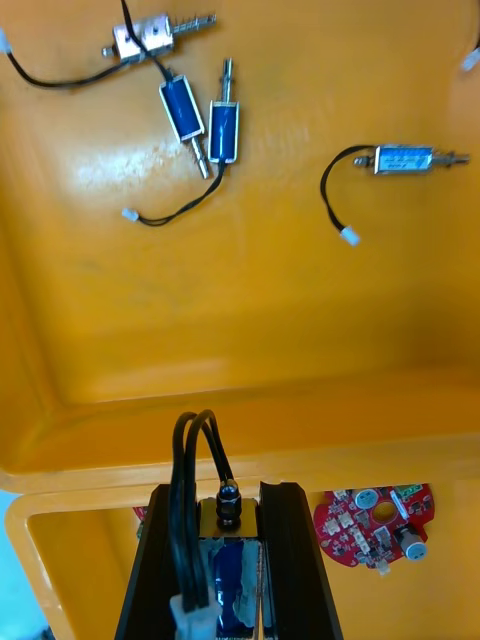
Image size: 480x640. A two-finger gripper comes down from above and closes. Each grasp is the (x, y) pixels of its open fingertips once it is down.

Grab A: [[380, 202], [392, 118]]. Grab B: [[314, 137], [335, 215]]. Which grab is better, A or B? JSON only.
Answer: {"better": "A", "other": "misses"}

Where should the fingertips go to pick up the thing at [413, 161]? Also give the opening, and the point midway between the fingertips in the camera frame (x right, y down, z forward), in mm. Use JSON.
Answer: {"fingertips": [[387, 193], [392, 126]], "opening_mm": 35, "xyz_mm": [89, -83, 217]}

